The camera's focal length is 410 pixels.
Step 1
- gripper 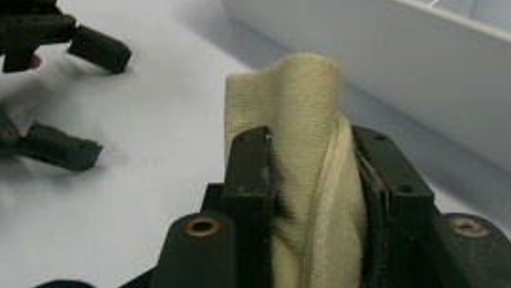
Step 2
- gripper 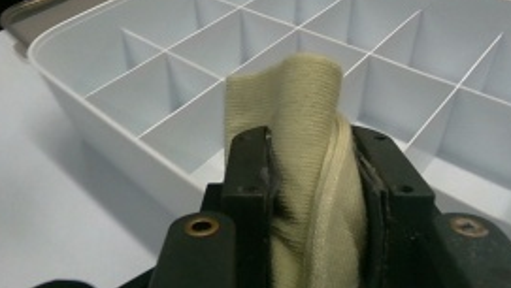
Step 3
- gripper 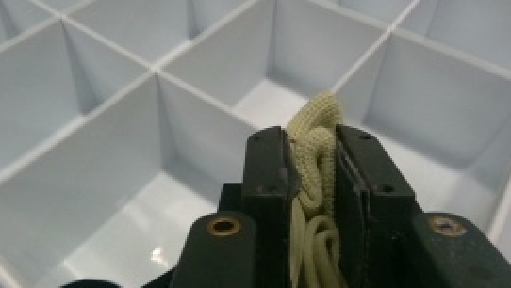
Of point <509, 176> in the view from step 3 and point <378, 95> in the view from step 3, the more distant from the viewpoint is point <378, 95> in the view from step 3.
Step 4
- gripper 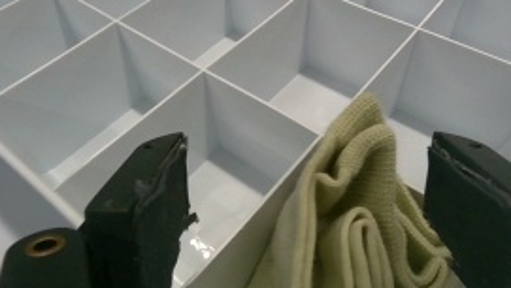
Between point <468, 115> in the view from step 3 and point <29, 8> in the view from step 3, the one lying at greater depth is point <29, 8> in the view from step 3.
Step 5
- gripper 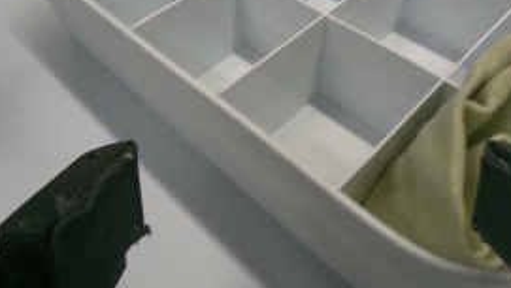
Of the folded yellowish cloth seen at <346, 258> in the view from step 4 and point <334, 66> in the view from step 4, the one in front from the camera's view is the folded yellowish cloth seen at <346, 258> in the view from step 4.
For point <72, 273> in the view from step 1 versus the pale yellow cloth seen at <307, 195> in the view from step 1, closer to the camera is the pale yellow cloth seen at <307, 195> in the view from step 1.
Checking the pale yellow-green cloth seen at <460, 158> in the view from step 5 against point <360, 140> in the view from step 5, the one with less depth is the pale yellow-green cloth seen at <460, 158> in the view from step 5.
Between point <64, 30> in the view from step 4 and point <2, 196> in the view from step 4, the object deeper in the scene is point <64, 30> in the view from step 4.
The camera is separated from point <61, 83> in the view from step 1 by 12 in.
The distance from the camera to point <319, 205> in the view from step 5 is 5 in.
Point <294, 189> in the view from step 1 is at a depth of 3 in.
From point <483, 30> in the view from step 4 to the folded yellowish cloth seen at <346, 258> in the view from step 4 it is 8 in.
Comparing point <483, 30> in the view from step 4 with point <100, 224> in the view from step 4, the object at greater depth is point <483, 30> in the view from step 4.
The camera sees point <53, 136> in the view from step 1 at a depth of 9 in.
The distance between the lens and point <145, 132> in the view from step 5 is 9 in.
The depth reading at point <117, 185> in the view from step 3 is 7 in.
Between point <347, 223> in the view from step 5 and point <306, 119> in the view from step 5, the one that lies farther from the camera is point <306, 119> in the view from step 5.
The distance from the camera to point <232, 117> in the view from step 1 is 5 in.
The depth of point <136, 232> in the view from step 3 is 7 in.
